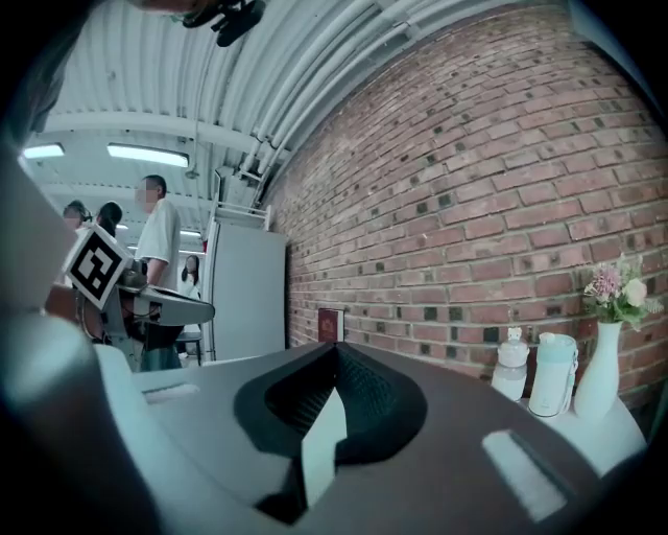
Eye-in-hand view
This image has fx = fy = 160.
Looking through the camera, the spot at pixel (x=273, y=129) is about 123.6 centimeters away.
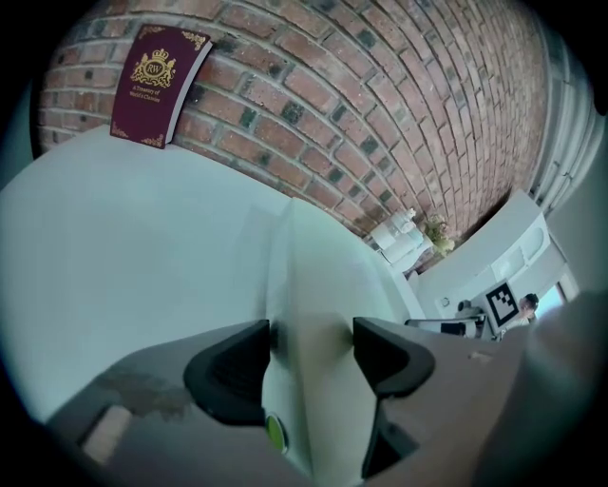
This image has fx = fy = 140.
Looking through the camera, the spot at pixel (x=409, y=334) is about 6.8 centimeters away.
